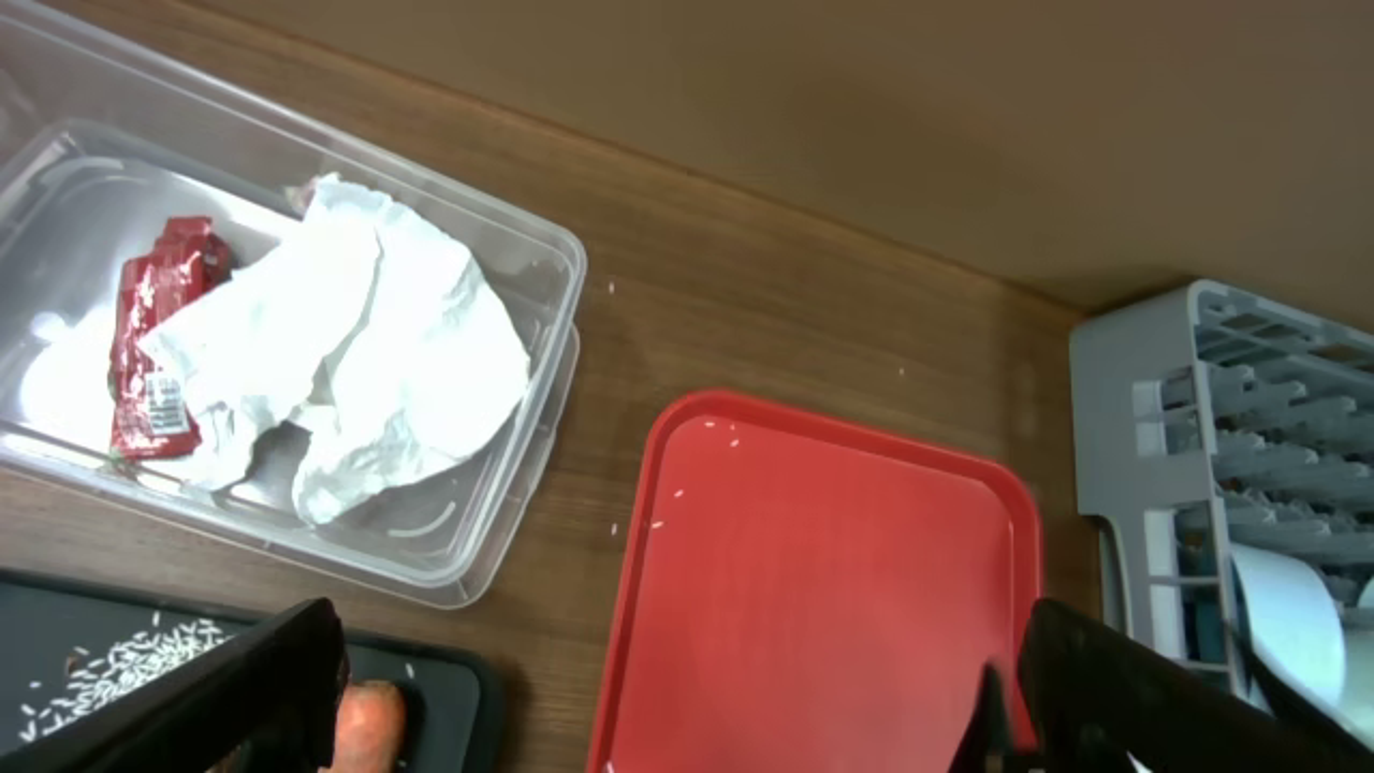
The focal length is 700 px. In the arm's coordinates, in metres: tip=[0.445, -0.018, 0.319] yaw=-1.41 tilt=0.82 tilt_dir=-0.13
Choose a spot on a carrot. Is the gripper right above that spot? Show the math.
Carrot: at (370, 726)
Spot straight below the gripper: (514, 620)
Error right in the image ≈ -0.066 m
Error up in the image ≈ -0.048 m
Image right, in the arm's axes = (cos(yaw), sin(yaw)) = (cos(-1.41), sin(-1.41)) = (0.160, -0.987)
Image up, in the arm's axes = (-sin(yaw), cos(yaw)) = (0.987, 0.160)
Move = error right × image right + error up × image up = -0.066 × (0.160, -0.987) + (-0.048) × (0.987, 0.160) = (-0.058, 0.057) m
New position = tip + move = (0.445, -0.018) + (-0.058, 0.057) = (0.387, 0.039) m
Distance to move = √((-0.058)² + 0.057²) = 0.081 m
Lined up (within 0.02 m)? 0.081 ≥ 0.02, so no
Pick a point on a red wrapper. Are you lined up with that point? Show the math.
Red wrapper: at (179, 271)
Spot straight below the gripper: (514, 620)
Error right in the image ≈ -0.189 m
Error up in the image ≈ 0.172 m
Image right, in the arm's axes = (cos(yaw), sin(yaw)) = (cos(-1.41), sin(-1.41)) = (0.160, -0.987)
Image up, in the arm's axes = (-sin(yaw), cos(yaw)) = (0.987, 0.160)
Move = error right × image right + error up × image up = -0.189 × (0.160, -0.987) + 0.172 × (0.987, 0.160) = (0.140, 0.214) m
New position = tip + move = (0.445, -0.018) + (0.140, 0.214) = (0.585, 0.196) m
Distance to move = √(0.140² + 0.214²) = 0.256 m
Lined up (within 0.02 m)? 0.256 ≥ 0.02, so no
